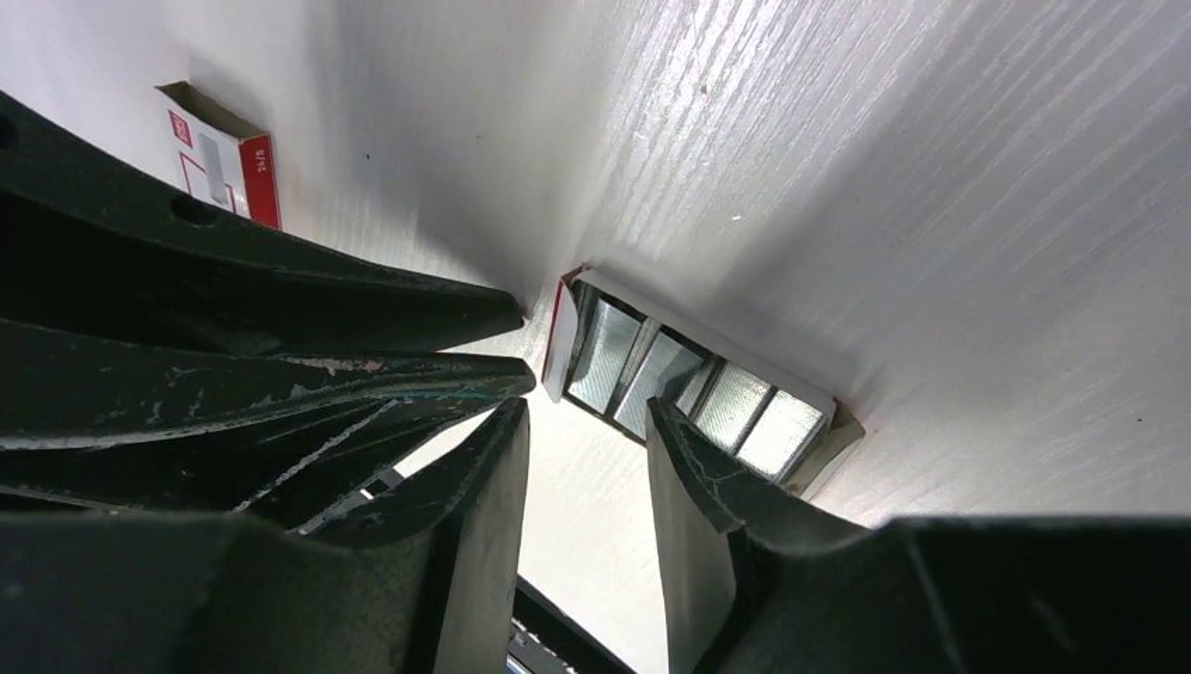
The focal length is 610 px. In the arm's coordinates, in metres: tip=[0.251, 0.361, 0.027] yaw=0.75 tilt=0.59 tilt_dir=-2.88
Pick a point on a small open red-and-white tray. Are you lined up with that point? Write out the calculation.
Small open red-and-white tray: pixel (563, 333)
Spot straight below the gripper: (608, 381)
Gap right in the picture ≈ -0.014 m
Gap up in the picture ≈ 0.010 m
Picture right, in the arm's axes = (cos(yaw), sin(yaw)) = (cos(0.75), sin(0.75)) = (0.732, 0.682)
Picture up, in the arm's axes = (-sin(yaw), cos(yaw)) = (-0.682, 0.732)
Move = gap right · picture right + gap up · picture up = -0.014 · (0.732, 0.682) + 0.010 · (-0.682, 0.732) = (-0.017, -0.002) m
Target = tip + move = (0.251, 0.361) + (-0.017, -0.002) = (0.234, 0.359) m
Length of the move = √((-0.017)² + (-0.002)²) = 0.017 m
Lined up (within 0.02 m)? 0.017 < 0.02, so yes
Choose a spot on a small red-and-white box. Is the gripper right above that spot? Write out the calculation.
Small red-and-white box: pixel (219, 153)
Spot straight below the gripper: (608, 381)
Gap right in the picture ≈ -0.141 m
Gap up in the picture ≈ 0.036 m
Picture right, in the arm's axes = (cos(yaw), sin(yaw)) = (cos(0.75), sin(0.75)) = (0.732, 0.682)
Picture up, in the arm's axes = (-sin(yaw), cos(yaw)) = (-0.682, 0.732)
Move = gap right · picture right + gap up · picture up = -0.141 · (0.732, 0.682) + 0.036 · (-0.682, 0.732) = (-0.128, -0.070) m
Target = tip + move = (0.251, 0.361) + (-0.128, -0.070) = (0.123, 0.291) m
Length of the move = √((-0.128)² + (-0.070)²) = 0.146 m
Lined up (within 0.02 m)? 0.146 ≥ 0.02, so no
